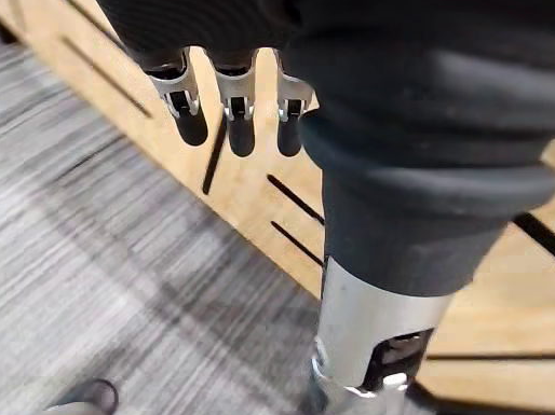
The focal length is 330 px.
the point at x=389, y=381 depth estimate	11 centimetres.
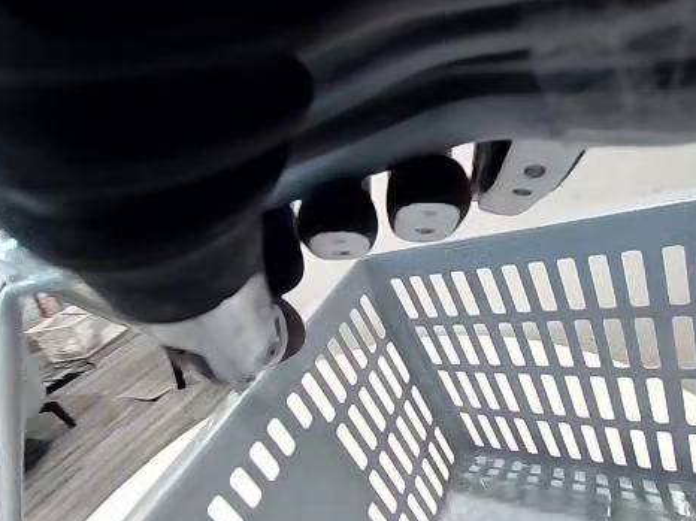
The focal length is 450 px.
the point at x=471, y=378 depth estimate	30 centimetres.
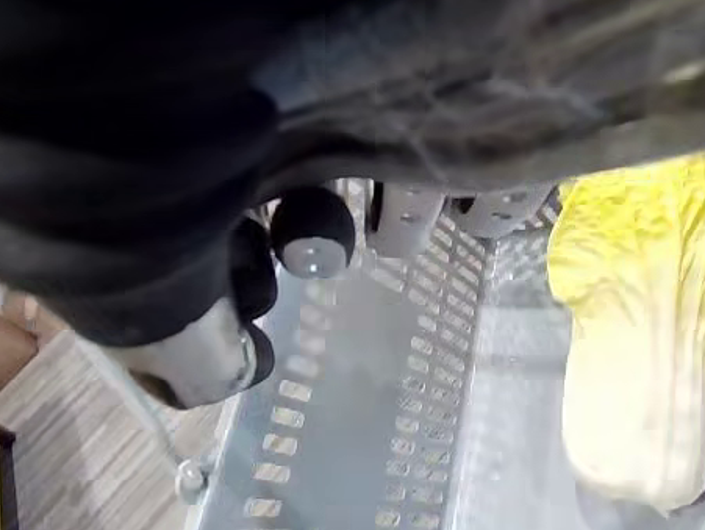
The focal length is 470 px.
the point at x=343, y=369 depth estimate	23 centimetres.
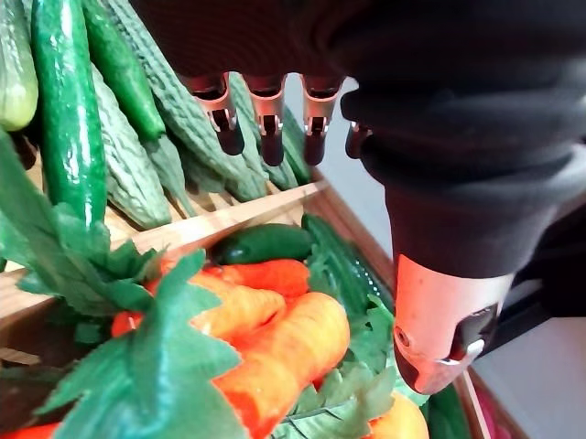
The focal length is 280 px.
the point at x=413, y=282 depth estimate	8 centimetres.
